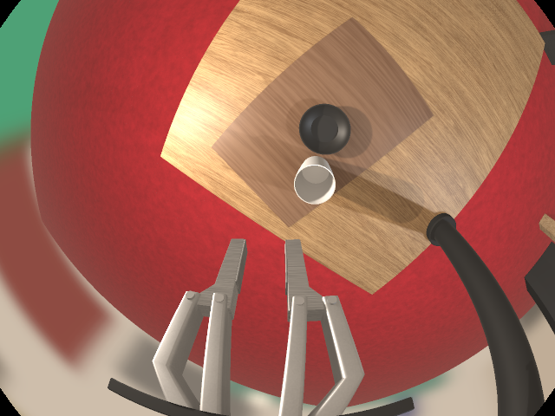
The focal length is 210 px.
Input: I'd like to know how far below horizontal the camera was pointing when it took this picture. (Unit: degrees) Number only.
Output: 63
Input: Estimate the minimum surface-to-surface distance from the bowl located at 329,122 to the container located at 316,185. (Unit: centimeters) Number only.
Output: 0.8
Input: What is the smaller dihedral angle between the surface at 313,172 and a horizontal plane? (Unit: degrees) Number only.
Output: 0
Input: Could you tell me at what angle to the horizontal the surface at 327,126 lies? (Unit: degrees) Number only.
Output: 0
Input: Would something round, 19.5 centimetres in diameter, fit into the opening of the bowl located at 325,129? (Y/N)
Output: N
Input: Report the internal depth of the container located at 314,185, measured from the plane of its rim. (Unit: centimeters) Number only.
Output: 10.1
